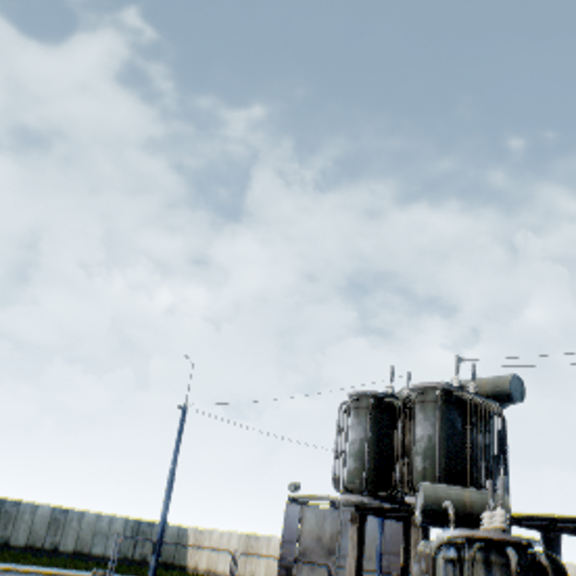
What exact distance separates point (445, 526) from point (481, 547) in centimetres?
288

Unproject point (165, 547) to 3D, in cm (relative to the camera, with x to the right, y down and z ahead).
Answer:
(-967, 2065, 5687)

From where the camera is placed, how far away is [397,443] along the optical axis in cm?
1894

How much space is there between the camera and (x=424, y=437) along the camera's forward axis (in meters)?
17.7

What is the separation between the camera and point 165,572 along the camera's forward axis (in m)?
48.9

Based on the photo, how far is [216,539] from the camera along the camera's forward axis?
5511 centimetres

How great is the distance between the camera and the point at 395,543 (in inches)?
1649

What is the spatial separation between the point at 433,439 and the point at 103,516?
4271 centimetres

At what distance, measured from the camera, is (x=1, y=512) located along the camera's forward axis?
4938cm

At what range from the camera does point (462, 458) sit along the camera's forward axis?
17687mm

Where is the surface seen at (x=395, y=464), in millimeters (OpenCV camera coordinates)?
(2912, 4731, 18756)

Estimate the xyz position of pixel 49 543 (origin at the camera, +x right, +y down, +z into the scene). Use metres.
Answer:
(-17.07, 18.25, 51.15)

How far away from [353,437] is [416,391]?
2.41 meters

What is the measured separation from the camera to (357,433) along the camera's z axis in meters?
19.5

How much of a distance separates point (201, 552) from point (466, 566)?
159 feet

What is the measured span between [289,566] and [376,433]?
106 ft

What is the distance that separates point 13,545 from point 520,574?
1835 inches

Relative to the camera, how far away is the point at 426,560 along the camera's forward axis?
12.0 meters
